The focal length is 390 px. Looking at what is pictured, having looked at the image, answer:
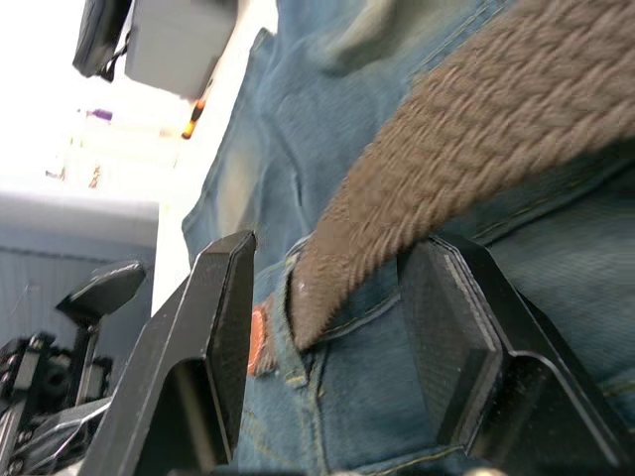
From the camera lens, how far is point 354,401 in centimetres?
11.3

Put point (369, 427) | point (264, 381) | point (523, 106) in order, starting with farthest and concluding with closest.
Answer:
1. point (264, 381)
2. point (369, 427)
3. point (523, 106)

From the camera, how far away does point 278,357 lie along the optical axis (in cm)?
13.9

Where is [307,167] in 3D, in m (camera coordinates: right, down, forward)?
(-0.005, -0.031, 0.179)

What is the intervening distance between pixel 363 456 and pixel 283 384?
0.04m

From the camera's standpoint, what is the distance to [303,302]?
0.12 meters

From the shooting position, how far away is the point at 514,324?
2.37 inches

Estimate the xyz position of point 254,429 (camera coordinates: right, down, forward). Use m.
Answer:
(-0.025, 0.078, 0.155)

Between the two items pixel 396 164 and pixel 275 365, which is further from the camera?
pixel 275 365

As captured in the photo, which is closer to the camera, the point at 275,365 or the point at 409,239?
the point at 409,239

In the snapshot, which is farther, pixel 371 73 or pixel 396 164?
pixel 371 73

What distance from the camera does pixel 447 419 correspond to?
66mm

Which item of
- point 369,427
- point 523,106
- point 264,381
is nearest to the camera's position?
point 523,106

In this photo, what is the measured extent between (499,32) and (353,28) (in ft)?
0.34

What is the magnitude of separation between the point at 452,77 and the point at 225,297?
58 mm

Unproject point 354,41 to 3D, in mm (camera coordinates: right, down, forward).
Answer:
(16, -81, 160)

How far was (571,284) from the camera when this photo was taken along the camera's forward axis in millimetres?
77

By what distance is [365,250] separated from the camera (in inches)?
3.32

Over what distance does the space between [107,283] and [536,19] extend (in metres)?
0.21

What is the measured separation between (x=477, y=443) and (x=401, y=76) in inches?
4.54

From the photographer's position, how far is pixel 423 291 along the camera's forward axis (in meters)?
0.08

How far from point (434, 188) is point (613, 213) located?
3.8 centimetres

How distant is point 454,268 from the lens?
0.226 feet
